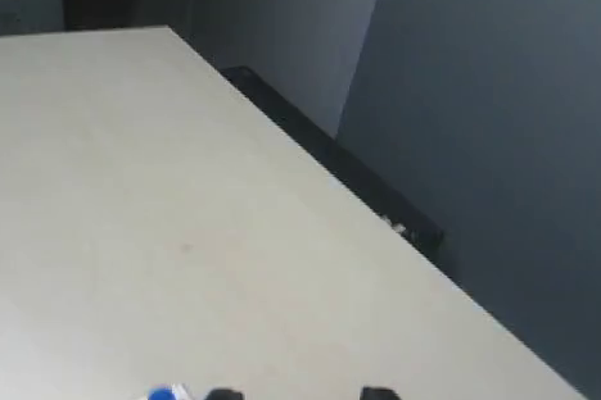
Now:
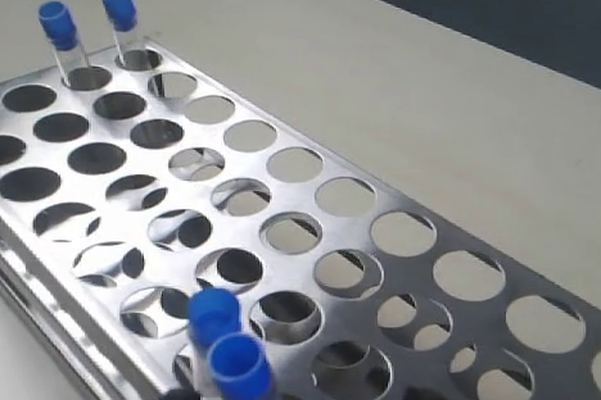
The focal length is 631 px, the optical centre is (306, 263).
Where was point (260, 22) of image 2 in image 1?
[287, 250]
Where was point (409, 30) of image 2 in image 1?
[424, 285]
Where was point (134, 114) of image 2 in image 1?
out of view
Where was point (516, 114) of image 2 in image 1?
out of view
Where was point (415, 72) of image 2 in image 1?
[423, 349]
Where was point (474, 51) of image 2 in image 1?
[480, 328]
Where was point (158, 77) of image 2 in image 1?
out of view
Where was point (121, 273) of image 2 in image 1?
out of view
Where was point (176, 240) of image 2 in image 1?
out of view
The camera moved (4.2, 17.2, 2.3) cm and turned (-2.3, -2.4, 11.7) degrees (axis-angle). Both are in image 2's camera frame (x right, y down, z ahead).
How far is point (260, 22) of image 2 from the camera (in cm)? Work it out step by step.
Same point in image 1: (287, 250)
Lens distortion: small
With the camera's turn undone = (287, 250) rotated by (2.3, 2.4, -11.7) degrees = (308, 226)
Shift in y = 226 - 22 = 204 px
Pixels from centre = 226 - 263 = -37 px
Depth = (focal length × move down - pixels from centre × move ahead) / shift = (631 × 17.2 - (-37) × 2.3) / 204 = (10853.2 - (-85.1)) / 204 = 10938.3 / 204 = 53.6 cm
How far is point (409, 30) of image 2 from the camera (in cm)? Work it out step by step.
Same point in image 1: (424, 285)
Lens distortion: small
With the camera's turn undone = (424, 285) rotated by (2.3, 2.4, -11.7) degrees = (451, 233)
Shift in y = 233 - 30 = 203 px
Pixels from centre = 233 - 263 = -30 px
Depth = (focal length × move down - pixels from centre × move ahead) / shift = (631 × 17.2 - (-30) × 2.3) / 203 = (10853.2 - (-69)) / 203 = 10922.2 / 203 = 53.8 cm
